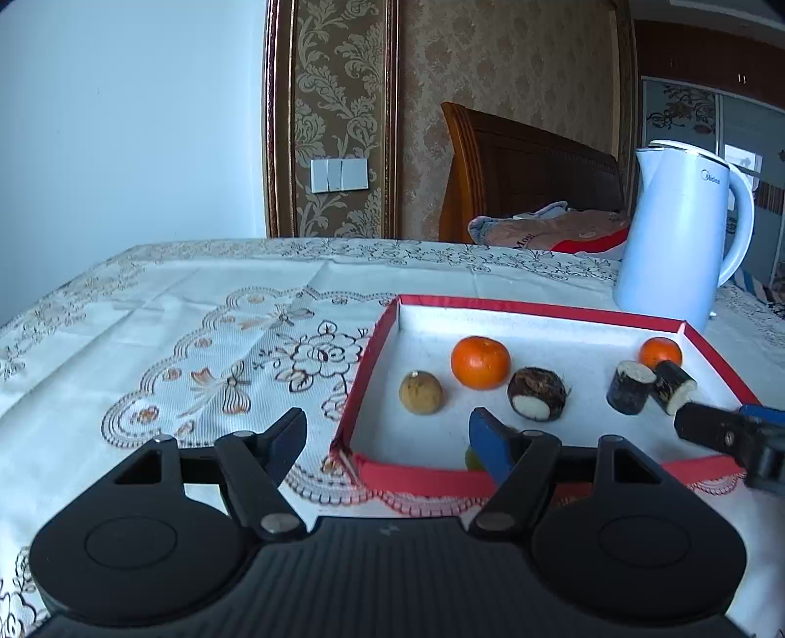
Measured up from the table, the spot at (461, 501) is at 0.0 centimetres.
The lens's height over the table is 16.5 centimetres.
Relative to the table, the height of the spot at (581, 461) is 9.4 centimetres.
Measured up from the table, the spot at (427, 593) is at 11.0 centimetres.
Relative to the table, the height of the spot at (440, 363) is 0.0 centimetres.
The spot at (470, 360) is 2.6 centimetres above the table.
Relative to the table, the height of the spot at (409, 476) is 2.5 centimetres.
